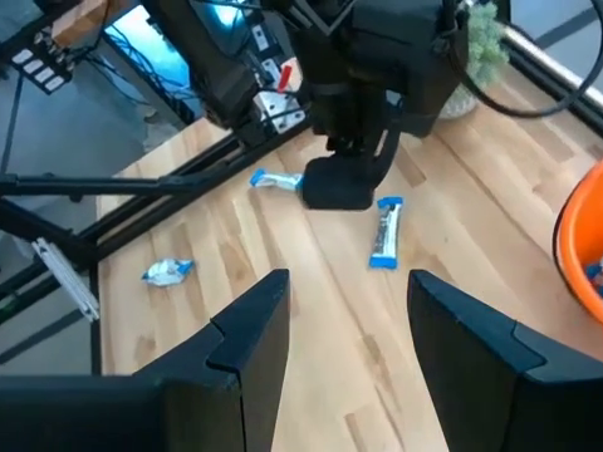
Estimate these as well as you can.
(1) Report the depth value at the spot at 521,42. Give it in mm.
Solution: Roughly 548 millimeters from the viewpoint.
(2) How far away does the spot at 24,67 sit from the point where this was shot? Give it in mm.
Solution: The depth is 1545 millimeters.
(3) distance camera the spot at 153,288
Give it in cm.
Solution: 64.9 centimeters from the camera.
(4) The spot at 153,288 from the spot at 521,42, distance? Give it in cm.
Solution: 64.9 centimeters
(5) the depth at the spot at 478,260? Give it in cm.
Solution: Approximately 44.8 centimeters.
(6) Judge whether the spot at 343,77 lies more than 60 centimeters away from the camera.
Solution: no
